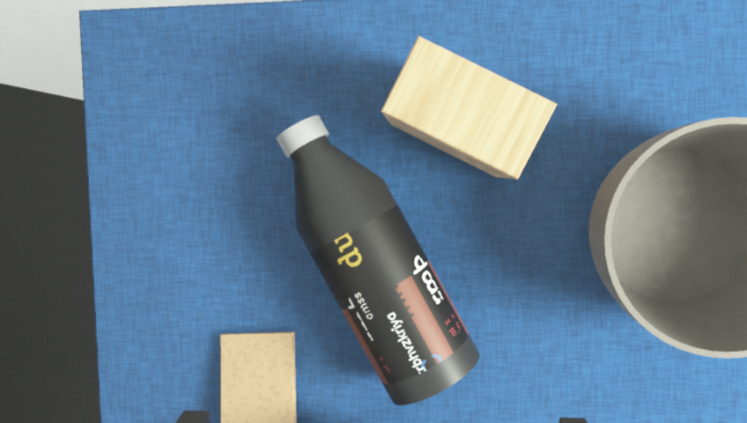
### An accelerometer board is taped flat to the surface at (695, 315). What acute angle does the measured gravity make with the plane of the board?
16°

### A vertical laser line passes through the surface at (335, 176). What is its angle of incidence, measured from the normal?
34°

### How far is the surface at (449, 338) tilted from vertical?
46°

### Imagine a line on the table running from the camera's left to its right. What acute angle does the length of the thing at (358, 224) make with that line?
61°

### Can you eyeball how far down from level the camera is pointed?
84°

